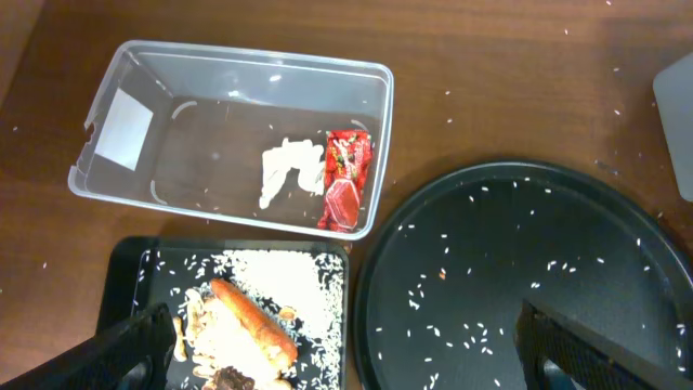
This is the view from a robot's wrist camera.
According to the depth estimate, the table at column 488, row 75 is 461mm from the camera.
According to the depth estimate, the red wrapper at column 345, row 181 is 416mm from the camera.
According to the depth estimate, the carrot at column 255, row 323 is 378mm from the camera.
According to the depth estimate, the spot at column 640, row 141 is 423mm from the camera.
